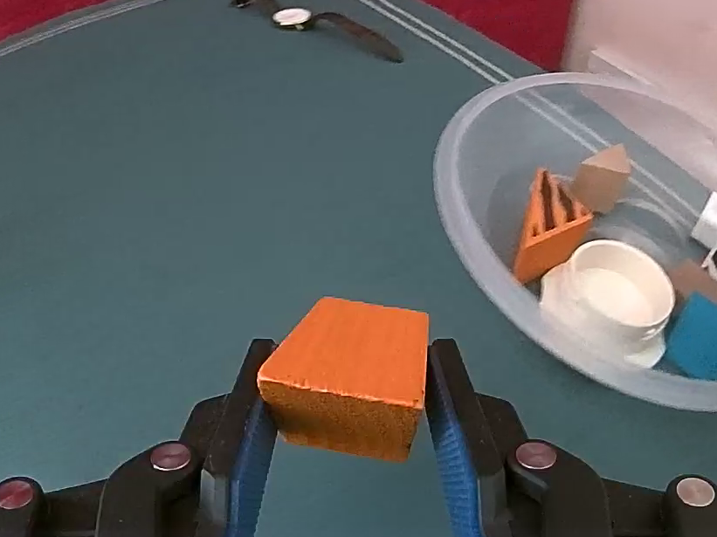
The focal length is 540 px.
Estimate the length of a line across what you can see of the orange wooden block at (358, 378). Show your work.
Real span: about 3.0 cm
Edges: (265, 363), (423, 389)
Span in the image = sqrt((423 - 265)^2 + (389 - 363)^2) = 160 px
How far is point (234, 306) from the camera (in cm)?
22.8
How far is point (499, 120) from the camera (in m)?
0.29
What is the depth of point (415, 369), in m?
0.10
